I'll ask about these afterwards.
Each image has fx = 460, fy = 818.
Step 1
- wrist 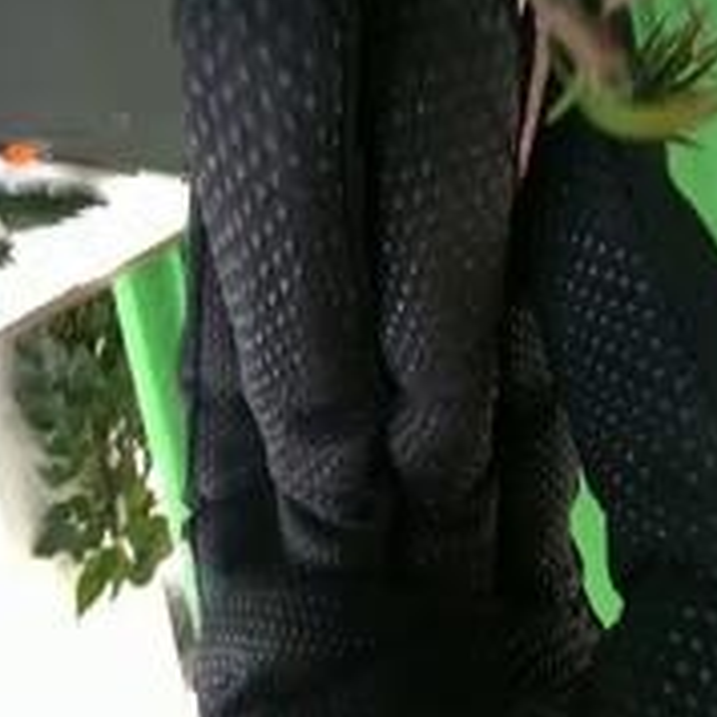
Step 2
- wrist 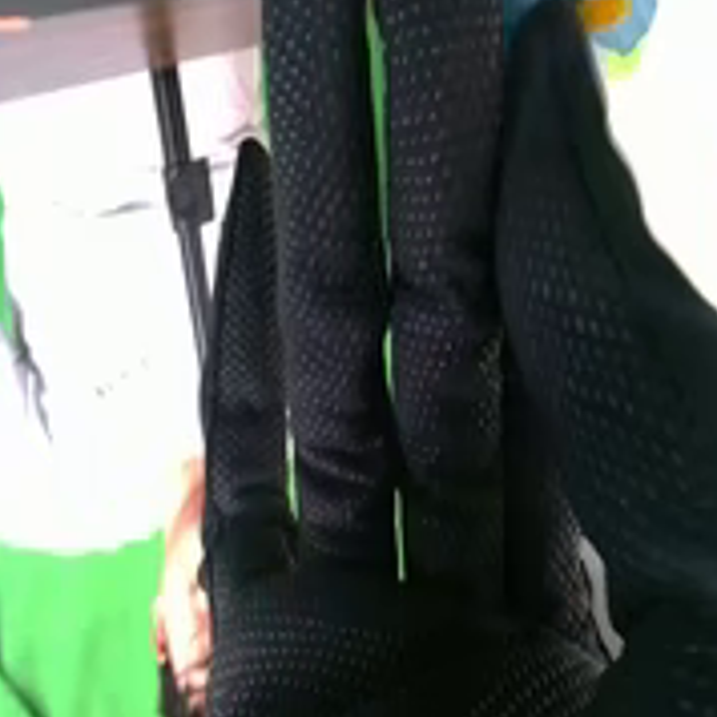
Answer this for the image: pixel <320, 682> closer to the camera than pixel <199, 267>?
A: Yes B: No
A
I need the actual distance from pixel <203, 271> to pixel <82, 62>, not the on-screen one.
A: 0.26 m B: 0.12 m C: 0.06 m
B
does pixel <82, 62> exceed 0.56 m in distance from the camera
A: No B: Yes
A
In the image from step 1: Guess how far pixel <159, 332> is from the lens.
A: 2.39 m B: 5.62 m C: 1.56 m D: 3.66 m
C
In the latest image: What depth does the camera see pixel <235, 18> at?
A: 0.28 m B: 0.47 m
A
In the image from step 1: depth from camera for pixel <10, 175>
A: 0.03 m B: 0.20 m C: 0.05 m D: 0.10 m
B
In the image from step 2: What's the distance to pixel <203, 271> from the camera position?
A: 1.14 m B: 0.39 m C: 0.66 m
B
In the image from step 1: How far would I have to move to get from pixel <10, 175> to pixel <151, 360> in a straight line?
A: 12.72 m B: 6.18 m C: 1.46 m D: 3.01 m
C
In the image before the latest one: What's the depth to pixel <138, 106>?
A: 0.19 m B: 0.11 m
A
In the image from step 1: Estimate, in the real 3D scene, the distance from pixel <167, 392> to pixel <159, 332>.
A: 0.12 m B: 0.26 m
A
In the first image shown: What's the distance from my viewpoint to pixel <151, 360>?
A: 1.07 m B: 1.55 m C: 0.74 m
B
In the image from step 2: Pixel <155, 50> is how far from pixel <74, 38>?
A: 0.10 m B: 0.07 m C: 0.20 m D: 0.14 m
B
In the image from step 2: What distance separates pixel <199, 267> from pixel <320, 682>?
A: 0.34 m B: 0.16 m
A
